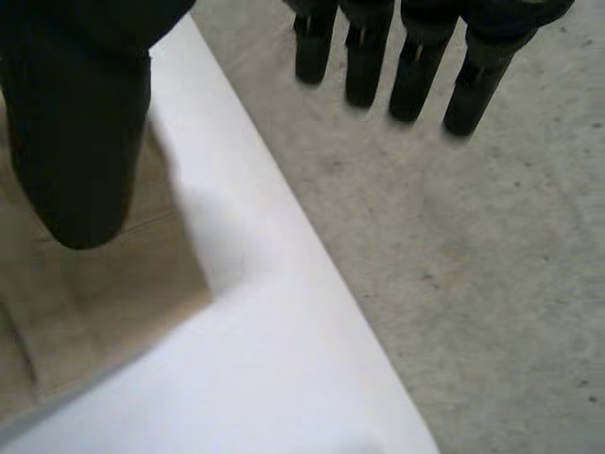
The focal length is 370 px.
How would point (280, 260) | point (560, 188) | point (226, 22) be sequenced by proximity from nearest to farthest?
point (280, 260) < point (560, 188) < point (226, 22)

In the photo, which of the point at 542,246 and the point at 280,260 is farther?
the point at 542,246

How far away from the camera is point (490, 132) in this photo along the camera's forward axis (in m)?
0.473

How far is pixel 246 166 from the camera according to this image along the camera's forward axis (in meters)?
0.429

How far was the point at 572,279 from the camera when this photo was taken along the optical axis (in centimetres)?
46.4

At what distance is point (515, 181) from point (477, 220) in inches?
2.63

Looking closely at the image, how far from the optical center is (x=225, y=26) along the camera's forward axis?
1.826 ft

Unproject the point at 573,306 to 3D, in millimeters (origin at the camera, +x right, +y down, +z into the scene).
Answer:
(347, 105, 467)

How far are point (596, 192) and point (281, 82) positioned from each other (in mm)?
432

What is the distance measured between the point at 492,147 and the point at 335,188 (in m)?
0.212

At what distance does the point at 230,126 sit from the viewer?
0.454 m

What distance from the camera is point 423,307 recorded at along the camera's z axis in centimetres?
51.9

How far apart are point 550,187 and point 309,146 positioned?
0.316m

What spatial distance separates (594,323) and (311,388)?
39.8 centimetres

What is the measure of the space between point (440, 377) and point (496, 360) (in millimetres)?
79

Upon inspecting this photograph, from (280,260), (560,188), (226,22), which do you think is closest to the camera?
(280,260)

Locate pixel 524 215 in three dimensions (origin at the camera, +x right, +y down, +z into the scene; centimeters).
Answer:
(28.7, -1.1, 47.2)

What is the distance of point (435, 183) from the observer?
19.60 inches

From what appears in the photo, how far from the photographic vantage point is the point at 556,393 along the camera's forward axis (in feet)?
1.585

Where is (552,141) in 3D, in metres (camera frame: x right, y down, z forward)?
(0.312, -0.102, 0.455)

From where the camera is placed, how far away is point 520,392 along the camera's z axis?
1.625 feet

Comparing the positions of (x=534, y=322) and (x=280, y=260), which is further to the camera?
(x=534, y=322)
